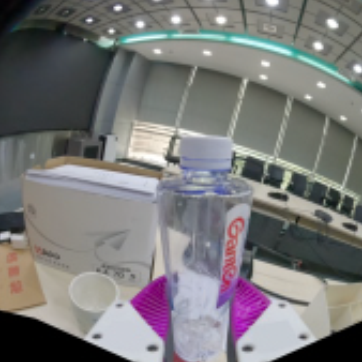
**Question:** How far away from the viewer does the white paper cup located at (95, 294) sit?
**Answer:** ~252 mm

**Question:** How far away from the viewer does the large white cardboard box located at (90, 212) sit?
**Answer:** ~296 mm

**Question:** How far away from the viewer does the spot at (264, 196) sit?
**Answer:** ~1592 mm

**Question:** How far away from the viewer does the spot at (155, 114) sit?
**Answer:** ~4862 mm

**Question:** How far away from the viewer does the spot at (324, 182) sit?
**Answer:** ~4355 mm

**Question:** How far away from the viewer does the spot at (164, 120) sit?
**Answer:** ~4857 mm

